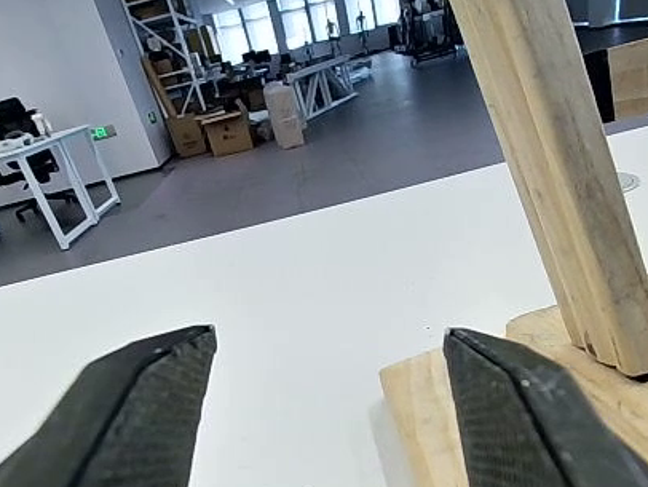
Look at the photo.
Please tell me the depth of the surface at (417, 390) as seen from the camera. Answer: 0.215 m
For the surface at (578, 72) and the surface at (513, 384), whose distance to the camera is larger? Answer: the surface at (578, 72)
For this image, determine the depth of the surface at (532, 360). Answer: 0.070 m
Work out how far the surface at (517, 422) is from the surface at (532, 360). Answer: 0.010 m
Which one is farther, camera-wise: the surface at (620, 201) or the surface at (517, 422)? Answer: the surface at (620, 201)
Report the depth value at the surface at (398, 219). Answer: 0.496 m
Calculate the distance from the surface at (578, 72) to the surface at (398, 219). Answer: 0.324 m
